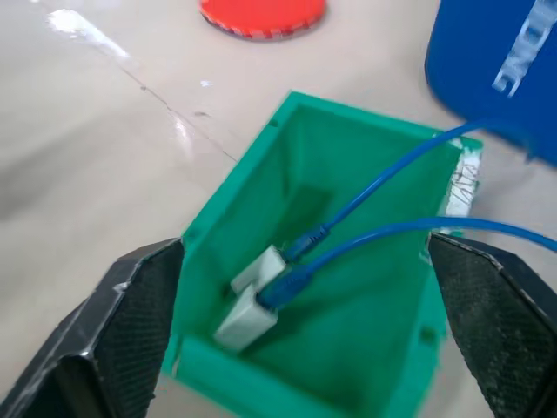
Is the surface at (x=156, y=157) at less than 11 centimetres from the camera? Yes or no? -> No
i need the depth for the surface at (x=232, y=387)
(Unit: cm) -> 12.3 centimetres
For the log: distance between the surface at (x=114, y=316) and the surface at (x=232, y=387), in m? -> 0.078 metres
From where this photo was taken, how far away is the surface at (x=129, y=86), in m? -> 0.319 metres
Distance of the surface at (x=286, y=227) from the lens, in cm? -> 21.2 centimetres
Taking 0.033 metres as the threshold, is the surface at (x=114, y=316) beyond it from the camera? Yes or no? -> Yes
